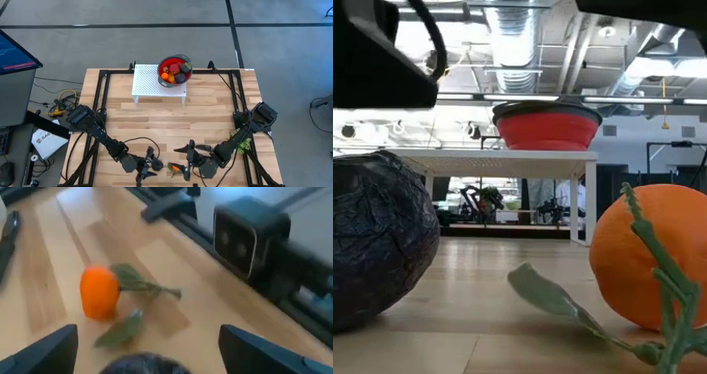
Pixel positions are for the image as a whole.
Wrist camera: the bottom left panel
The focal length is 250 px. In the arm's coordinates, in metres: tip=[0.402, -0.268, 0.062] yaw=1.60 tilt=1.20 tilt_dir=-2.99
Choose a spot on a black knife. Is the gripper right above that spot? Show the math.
Black knife: pixel (0, 252)
Spot straight below the gripper: (163, 360)
Error right in the image ≈ -0.208 m
Error up in the image ≈ 0.215 m
Image right, in the arm's axes = (cos(yaw), sin(yaw)) = (cos(1.60), sin(1.60)) = (-0.029, 1.000)
Image up, in the arm's axes = (-sin(yaw), cos(yaw)) = (-1.000, -0.029)
Move = error right · image right + error up · image up = -0.208 · (-0.029, 1.000) + 0.215 · (-1.000, -0.029) = (-0.209, -0.214) m
New position = tip + move = (0.402, -0.268) + (-0.209, -0.214) = (0.193, -0.482) m
Length of the move = √((-0.209)² + (-0.214)²) = 0.299 m
Lined up (within 0.02 m)? 0.299 ≥ 0.02, so no
